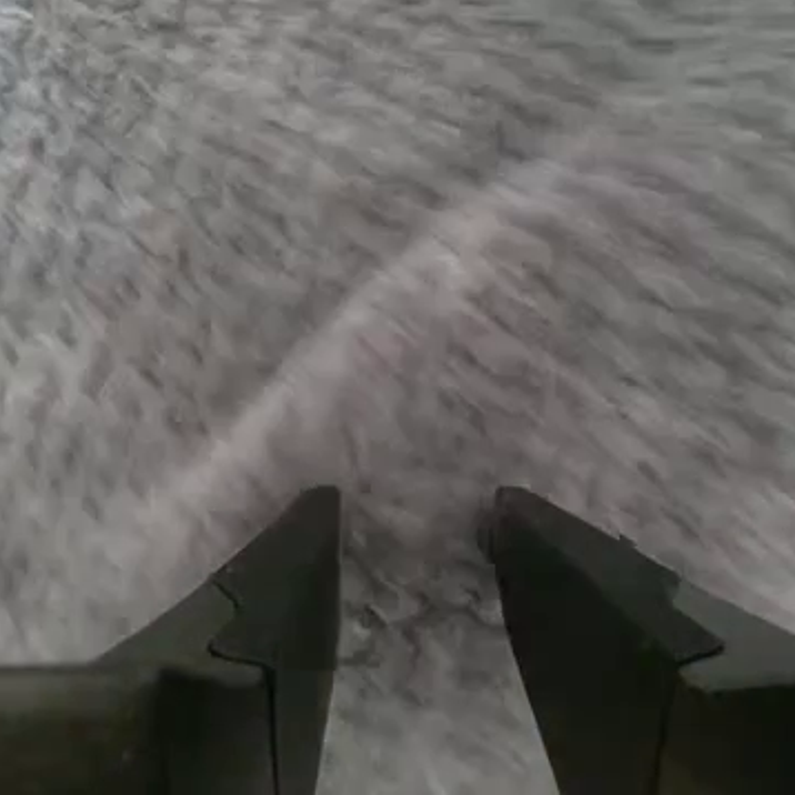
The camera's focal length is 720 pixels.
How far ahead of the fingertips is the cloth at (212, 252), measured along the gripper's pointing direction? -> 19 mm
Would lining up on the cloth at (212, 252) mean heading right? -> No
